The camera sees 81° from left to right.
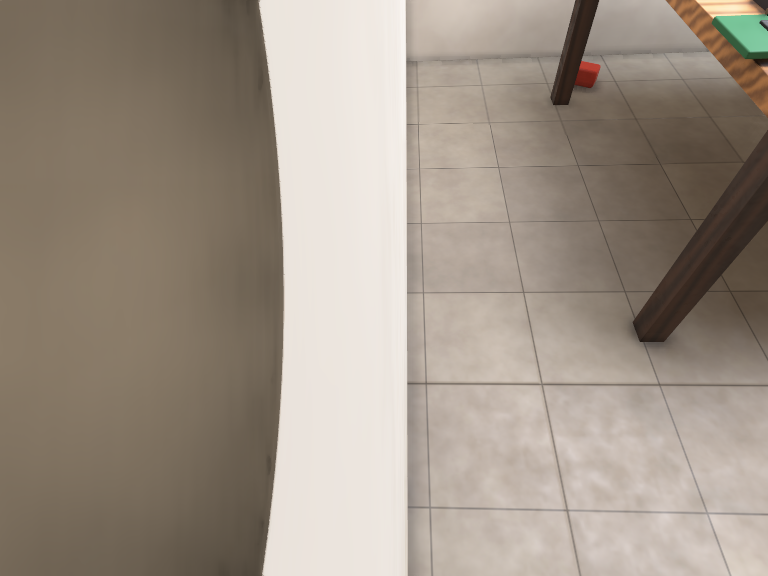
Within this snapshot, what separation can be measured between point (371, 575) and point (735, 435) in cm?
135.3

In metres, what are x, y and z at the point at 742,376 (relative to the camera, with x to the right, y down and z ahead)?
(0.925, 0.228, 1.168)

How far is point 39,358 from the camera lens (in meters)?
0.068

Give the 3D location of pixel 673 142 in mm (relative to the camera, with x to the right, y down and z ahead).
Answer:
(1133, -570, 1771)

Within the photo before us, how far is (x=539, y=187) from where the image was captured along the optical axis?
1648 mm

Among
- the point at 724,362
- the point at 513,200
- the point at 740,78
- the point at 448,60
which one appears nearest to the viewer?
the point at 740,78

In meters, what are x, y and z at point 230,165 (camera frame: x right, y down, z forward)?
(-0.048, -0.038, 0.141)

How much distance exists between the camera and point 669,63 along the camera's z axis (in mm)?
2138

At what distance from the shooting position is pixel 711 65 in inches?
83.03

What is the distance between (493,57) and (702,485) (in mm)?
2007

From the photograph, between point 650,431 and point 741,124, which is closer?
point 650,431

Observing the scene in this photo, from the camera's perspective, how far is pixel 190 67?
0.116 metres

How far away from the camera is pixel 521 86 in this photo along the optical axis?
2075 millimetres

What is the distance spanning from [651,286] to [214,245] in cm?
149.1

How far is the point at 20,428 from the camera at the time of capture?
6.5cm

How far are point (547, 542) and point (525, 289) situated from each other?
2.228 feet

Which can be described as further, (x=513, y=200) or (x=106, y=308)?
(x=513, y=200)

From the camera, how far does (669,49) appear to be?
2.184 meters

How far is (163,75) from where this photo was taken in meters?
0.103

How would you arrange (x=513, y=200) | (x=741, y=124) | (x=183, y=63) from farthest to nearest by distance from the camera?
1. (x=741, y=124)
2. (x=513, y=200)
3. (x=183, y=63)

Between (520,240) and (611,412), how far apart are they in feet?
1.984

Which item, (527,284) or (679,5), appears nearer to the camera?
(679,5)

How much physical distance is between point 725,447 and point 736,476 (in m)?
0.065
